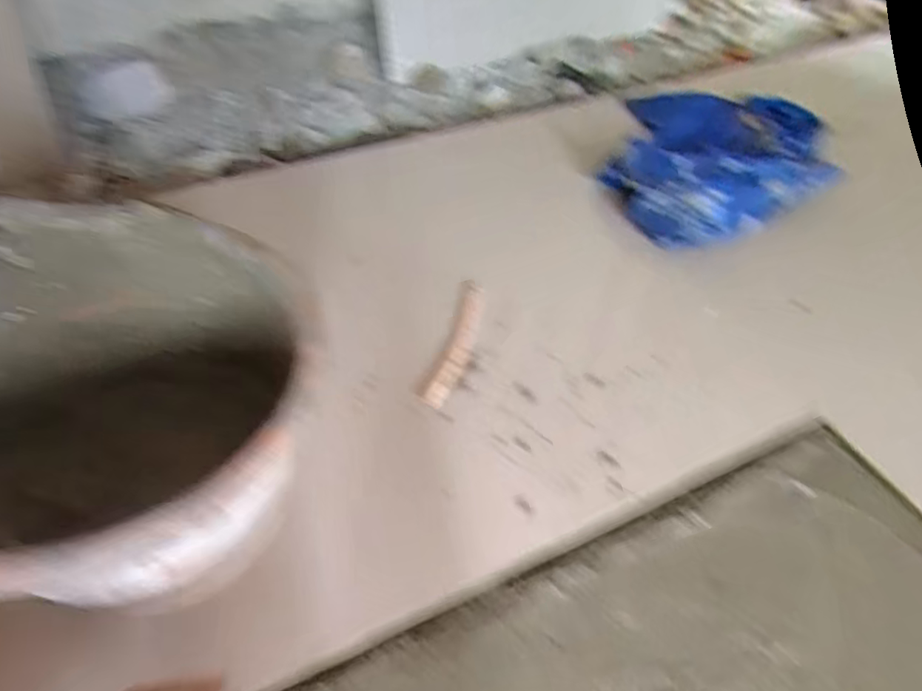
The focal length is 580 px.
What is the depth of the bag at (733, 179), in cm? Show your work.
Opposite edges: (597, 173), (840, 173)
Physical size: about 32.6 cm
Size in pixels = 840 - 597 = 243 px
Depth = focal length * physical size / size in pixels = 580 * 32.6 / 243 = 77.8 cm
